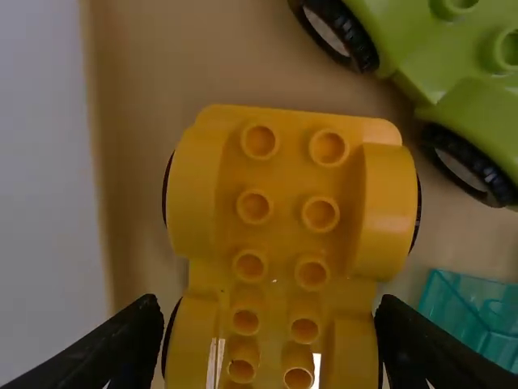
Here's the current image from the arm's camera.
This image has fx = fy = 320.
The scene depth at the teal brick at (473, 311) is 9.2 cm.
Lining my fingers up with the teal brick at (473, 311) takes a sideways move of 6.1 cm to the right.
